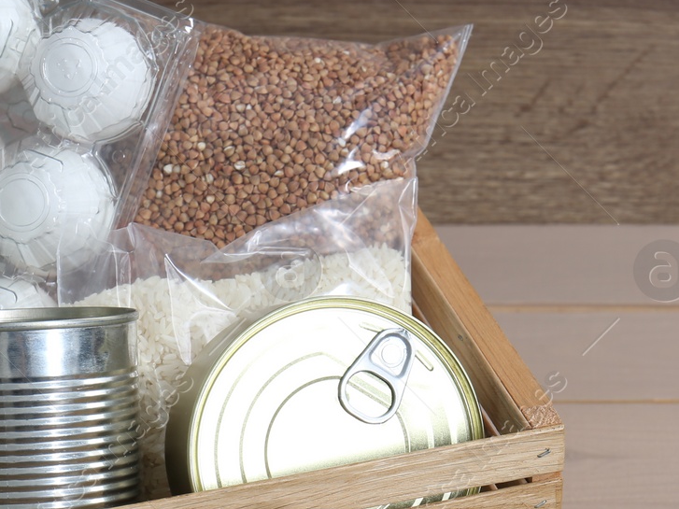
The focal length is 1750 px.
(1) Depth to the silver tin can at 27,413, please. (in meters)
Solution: Roughly 0.560 meters.
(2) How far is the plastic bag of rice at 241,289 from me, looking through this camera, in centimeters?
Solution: Roughly 65.8 centimeters from the viewpoint.
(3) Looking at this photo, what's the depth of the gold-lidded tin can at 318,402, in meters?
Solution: 0.601 meters or so.
